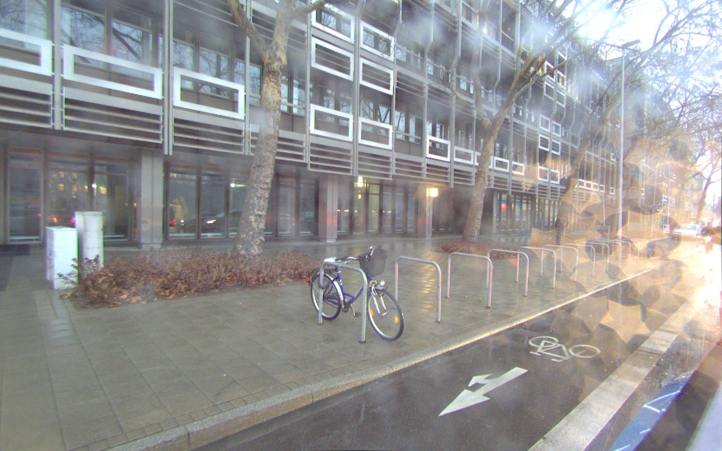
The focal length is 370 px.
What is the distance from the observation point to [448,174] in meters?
20.8

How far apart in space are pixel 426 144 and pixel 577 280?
11.5 meters

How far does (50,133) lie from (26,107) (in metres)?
0.74

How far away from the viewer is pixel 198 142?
41.2 feet

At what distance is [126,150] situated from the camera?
491 inches

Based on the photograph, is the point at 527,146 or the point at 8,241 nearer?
the point at 8,241

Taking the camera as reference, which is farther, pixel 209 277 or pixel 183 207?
pixel 183 207

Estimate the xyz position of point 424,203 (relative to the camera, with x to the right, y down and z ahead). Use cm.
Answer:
(405, -103, 2218)

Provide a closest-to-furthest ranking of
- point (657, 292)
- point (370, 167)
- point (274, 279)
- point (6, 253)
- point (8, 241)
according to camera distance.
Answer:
1. point (274, 279)
2. point (657, 292)
3. point (6, 253)
4. point (8, 241)
5. point (370, 167)

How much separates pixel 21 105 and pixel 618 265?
18.3 metres

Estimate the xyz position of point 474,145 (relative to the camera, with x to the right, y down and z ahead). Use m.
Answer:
(7.21, -4.45, 22.80)

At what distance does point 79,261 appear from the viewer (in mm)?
6555

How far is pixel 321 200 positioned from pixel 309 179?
165 inches

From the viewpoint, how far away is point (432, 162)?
1985cm

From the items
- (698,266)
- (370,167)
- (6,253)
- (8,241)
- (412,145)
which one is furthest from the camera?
(412,145)

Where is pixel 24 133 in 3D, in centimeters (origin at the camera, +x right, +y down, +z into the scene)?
(-873, -223, 984)

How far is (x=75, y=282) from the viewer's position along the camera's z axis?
649 cm

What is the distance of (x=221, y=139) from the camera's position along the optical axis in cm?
1208

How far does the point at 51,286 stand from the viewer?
6420 millimetres

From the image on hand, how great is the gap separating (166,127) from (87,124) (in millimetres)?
2044

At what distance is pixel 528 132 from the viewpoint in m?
28.1

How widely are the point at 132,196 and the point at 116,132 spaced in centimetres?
443

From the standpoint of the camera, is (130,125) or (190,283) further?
(130,125)
